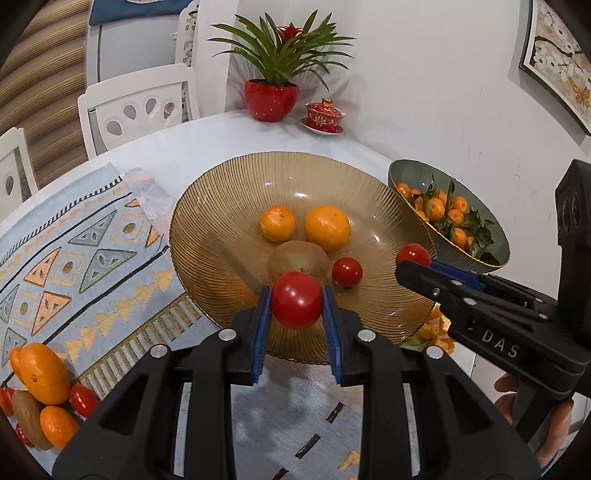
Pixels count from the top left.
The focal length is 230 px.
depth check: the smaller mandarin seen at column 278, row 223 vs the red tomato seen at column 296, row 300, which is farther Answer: The smaller mandarin.
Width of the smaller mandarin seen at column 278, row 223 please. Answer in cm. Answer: About 4.3 cm.
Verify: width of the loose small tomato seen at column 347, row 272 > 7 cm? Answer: No.
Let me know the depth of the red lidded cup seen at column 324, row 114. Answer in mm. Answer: About 506 mm.
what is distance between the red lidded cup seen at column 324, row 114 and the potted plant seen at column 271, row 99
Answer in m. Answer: About 0.143 m.
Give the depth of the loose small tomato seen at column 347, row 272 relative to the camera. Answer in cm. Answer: About 22.8 cm.
